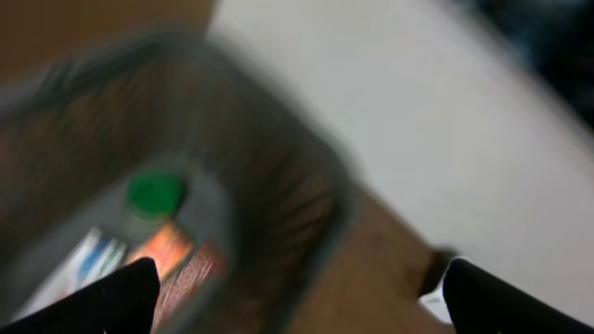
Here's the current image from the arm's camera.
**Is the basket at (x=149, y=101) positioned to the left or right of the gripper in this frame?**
Left, I think.

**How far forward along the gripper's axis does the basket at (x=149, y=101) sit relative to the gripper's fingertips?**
About 311 mm along the axis.

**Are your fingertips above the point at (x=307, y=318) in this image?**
Yes.

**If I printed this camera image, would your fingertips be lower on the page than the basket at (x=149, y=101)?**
Yes.

